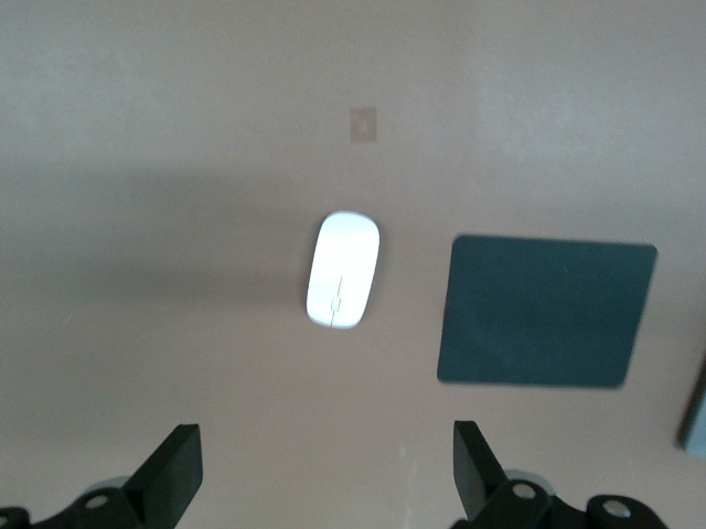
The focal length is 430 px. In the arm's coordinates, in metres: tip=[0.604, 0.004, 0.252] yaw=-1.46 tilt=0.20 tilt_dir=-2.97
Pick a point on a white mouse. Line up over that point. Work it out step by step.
White mouse: pixel (349, 236)
Spot straight below the gripper: (341, 259)
Gap right in the picture ≈ 0.007 m
Gap up in the picture ≈ 0.021 m
Picture right, in the arm's axes = (cos(yaw), sin(yaw)) = (cos(-1.46), sin(-1.46)) = (0.111, -0.994)
Picture up, in the arm's axes = (-sin(yaw), cos(yaw)) = (0.994, 0.111)
Move = gap right * picture right + gap up * picture up = 0.007 * (0.111, -0.994) + 0.021 * (0.994, 0.111) = (0.022, -0.005) m
Target = tip + move = (0.604, 0.004) + (0.022, -0.005) = (0.626, -0.001) m
Length of the move = sqrt(0.022^2 + (-0.005)^2) = 0.023 m
Lined up already (within 0.02 m)? 0.023 >= 0.02, so no
